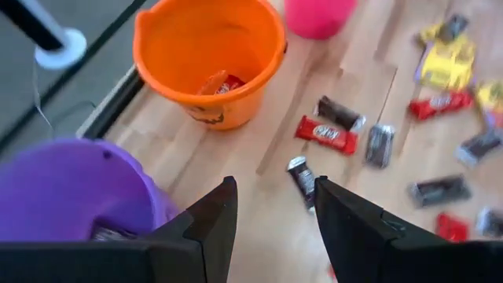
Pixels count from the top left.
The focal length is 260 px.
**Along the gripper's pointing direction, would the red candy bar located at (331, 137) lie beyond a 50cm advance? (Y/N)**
N.

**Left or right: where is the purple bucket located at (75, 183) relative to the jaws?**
Left.

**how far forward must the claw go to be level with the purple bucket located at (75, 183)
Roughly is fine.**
15cm.

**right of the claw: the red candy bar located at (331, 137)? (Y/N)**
Y.

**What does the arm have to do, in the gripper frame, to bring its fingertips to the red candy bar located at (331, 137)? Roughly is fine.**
Right: 10cm / down: 6cm / forward: 25cm.

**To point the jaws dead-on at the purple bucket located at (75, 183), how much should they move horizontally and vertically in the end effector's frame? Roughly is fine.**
Left: 21cm / down: 8cm.

